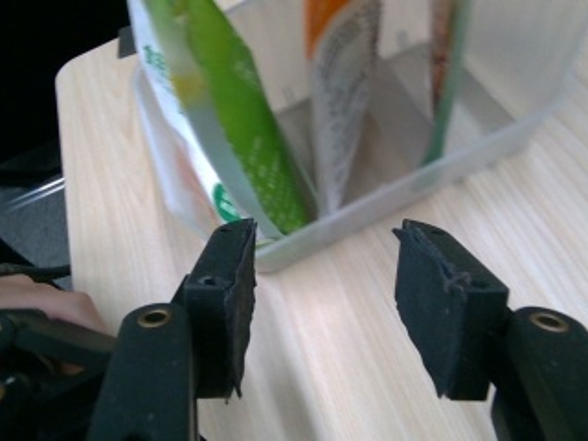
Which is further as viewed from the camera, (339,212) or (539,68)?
(539,68)

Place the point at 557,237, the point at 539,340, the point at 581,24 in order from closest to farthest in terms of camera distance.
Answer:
the point at 539,340, the point at 581,24, the point at 557,237

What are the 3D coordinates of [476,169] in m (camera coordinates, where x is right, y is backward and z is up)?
(0.122, -0.268, 0.034)

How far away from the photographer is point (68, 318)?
6.97 inches

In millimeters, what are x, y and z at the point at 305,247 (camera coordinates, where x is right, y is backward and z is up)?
(7, -251, -17)

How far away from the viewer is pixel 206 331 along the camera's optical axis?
7.3 centimetres

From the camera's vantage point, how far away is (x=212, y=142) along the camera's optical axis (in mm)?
188

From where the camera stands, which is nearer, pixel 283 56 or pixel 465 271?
pixel 465 271

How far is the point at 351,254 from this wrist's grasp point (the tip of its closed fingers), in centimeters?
15.5

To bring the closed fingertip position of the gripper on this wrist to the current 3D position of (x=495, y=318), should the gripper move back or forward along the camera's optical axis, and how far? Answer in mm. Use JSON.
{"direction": "back", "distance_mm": 41}

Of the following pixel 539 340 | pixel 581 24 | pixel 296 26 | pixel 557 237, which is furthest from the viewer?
pixel 296 26

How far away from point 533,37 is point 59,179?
4.290 feet

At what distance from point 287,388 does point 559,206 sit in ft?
0.657

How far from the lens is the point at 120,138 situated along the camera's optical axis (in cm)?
35.4

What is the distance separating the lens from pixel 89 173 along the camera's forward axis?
1.125 ft

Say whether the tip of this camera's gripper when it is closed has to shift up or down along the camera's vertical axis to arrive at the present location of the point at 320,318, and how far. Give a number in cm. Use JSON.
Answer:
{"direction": "down", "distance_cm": 5.5}

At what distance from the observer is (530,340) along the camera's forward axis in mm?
63

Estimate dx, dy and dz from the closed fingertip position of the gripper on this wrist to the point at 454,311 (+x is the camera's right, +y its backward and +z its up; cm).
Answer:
(2.3, 3.8, -1.0)

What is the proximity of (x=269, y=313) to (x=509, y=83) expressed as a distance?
0.232 m

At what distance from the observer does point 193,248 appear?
0.289 metres

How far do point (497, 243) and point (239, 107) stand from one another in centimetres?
17.4

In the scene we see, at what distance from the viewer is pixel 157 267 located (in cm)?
28.9

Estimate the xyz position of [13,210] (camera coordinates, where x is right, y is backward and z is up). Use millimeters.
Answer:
(-871, -1220, 31)

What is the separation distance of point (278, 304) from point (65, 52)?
3.080 feet

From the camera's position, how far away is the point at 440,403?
216 mm

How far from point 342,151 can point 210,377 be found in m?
0.169

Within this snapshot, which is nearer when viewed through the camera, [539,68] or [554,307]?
[554,307]
